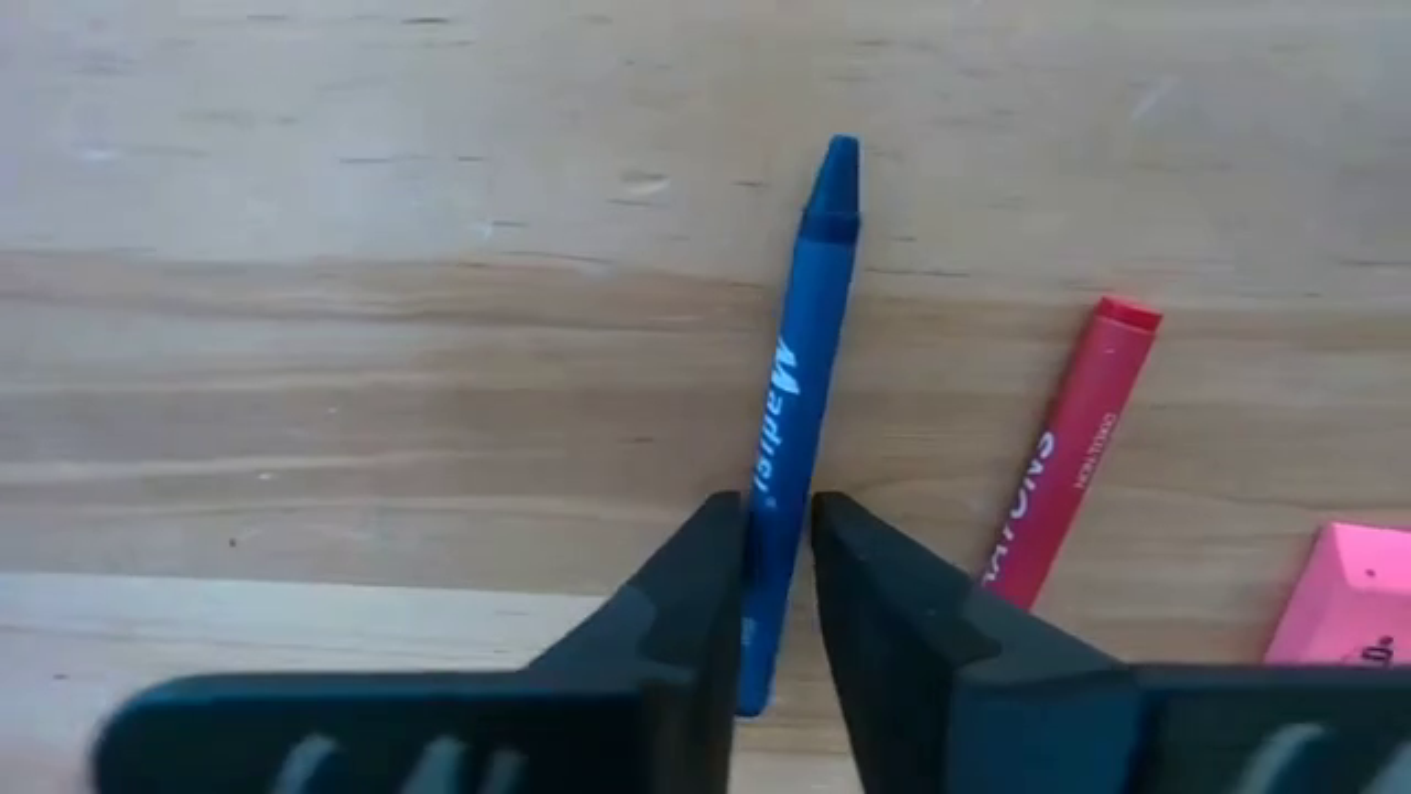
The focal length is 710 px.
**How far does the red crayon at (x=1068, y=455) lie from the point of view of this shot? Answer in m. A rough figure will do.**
I'd estimate 0.10 m.

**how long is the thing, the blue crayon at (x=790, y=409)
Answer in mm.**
It's about 84 mm long.

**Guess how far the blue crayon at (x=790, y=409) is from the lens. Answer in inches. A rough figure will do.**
Its depth is about 4 in.

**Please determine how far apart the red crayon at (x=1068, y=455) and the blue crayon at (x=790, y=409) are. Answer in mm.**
Around 39 mm.

